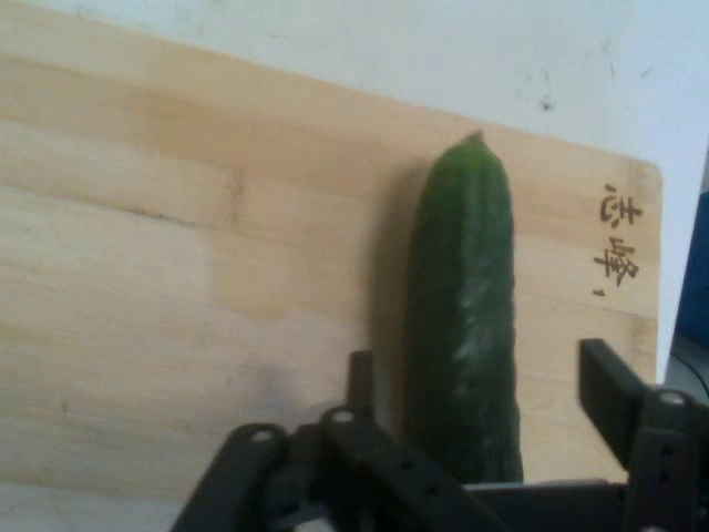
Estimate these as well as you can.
Q1. What distance separates the cucumber at 465,311 from the camera, in cm? Digits only.
A1. 21.2

Q2. I need the actual distance from the board at 167,278 to the spot at pixel 104,78, not the on-screen one. (in cm) Digits only.
A2. 7.7

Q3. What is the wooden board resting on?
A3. A white surface

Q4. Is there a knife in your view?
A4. No, there is no knife in view.

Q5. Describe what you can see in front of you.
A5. A dark green cucumber lies on a light wooden board, which rests on a white surface. The board has dark handwritten-looking characters near its right edge. Black gripper parts reach in from the bottom and right of the view.

Q6. Quick check: how far is the spot at pixel 191,464 from the cucumber at 465,311, in cm? Digits only.
A6. 10.6

